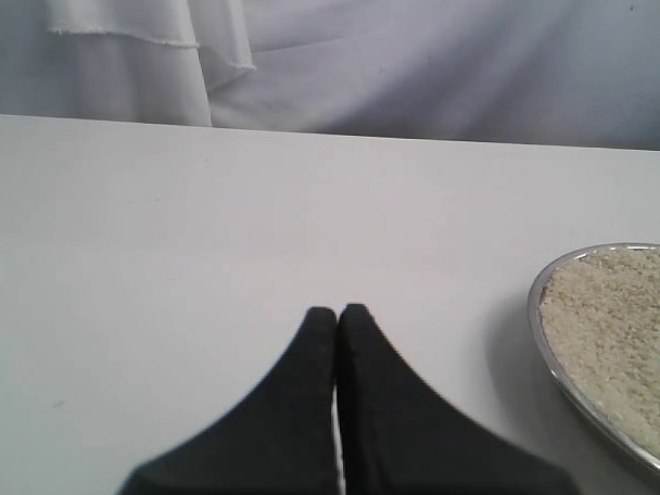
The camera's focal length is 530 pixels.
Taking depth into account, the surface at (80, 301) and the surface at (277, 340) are 15.3cm apart.
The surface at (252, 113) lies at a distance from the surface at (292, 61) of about 9.6cm.
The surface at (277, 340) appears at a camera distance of 37.2cm.
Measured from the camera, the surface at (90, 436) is 31.5cm away.
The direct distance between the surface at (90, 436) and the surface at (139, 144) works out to 38.6cm.
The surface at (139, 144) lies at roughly 61.6cm from the camera.
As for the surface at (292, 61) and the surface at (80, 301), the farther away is the surface at (292, 61).
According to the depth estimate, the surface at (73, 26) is 66.6cm from the camera.
